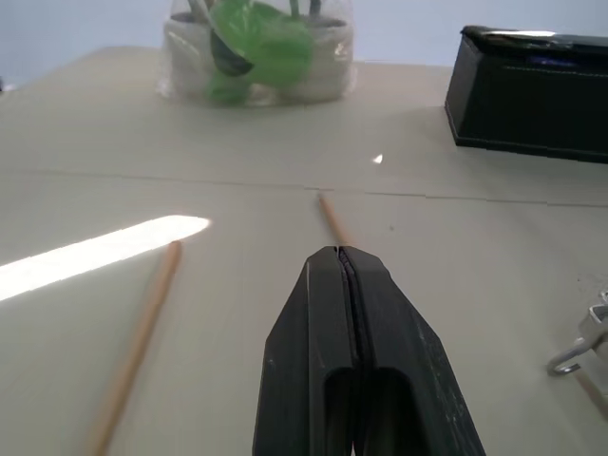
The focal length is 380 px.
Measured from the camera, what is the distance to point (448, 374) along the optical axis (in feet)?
0.202

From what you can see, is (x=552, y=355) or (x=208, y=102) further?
(x=208, y=102)

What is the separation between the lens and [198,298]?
0.199 metres

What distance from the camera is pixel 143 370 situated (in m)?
0.163

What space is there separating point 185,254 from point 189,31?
289mm

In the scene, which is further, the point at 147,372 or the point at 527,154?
the point at 527,154

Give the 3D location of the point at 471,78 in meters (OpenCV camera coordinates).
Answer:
(0.160, -0.144, 0.354)

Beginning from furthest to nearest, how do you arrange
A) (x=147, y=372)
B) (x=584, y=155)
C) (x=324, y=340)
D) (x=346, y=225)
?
(x=584, y=155)
(x=346, y=225)
(x=147, y=372)
(x=324, y=340)

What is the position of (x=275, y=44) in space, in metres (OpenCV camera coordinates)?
(-0.030, -0.192, 0.384)

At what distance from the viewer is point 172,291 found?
0.665ft

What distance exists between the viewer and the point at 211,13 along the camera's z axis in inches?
14.82

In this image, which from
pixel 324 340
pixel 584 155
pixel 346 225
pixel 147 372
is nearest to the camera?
pixel 324 340

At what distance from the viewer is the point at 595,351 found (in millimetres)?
161

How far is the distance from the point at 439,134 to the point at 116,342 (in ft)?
1.181

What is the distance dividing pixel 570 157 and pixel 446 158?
0.125 metres

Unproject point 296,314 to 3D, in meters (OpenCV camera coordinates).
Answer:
(-0.001, 0.016, 0.071)

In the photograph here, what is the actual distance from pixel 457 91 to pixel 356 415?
41.4 cm

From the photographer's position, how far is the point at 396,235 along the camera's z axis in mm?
252

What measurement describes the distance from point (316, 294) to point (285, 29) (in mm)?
378

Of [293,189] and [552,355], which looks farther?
[293,189]

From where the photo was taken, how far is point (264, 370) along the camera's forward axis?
0.062 meters

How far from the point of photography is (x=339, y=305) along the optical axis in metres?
0.070

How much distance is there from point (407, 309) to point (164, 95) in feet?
1.543
